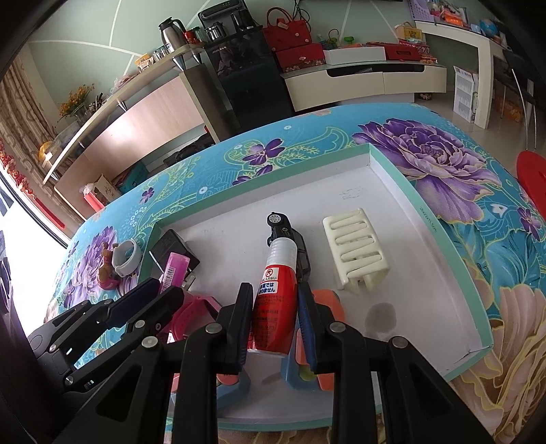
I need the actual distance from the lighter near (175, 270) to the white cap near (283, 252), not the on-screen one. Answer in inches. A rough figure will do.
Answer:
Around 3 inches.
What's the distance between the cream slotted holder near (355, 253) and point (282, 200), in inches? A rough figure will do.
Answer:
Around 5 inches.
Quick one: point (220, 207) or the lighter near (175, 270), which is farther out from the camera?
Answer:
Point (220, 207).
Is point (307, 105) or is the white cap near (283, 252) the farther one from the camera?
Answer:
Point (307, 105).
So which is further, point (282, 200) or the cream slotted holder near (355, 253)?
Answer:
Point (282, 200).
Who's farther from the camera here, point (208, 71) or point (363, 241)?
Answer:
Point (208, 71).
